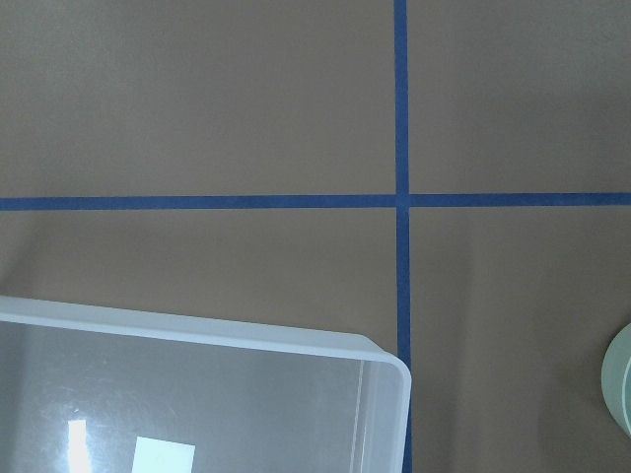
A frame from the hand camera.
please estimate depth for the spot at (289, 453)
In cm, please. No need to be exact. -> 34 cm
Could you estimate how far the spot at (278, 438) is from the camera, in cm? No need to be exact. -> 34 cm
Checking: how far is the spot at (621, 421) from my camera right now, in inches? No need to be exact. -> 13 in
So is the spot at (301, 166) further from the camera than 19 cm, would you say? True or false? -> True
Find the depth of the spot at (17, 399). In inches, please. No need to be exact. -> 14 in
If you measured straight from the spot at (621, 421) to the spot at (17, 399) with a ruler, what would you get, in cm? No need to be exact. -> 44 cm
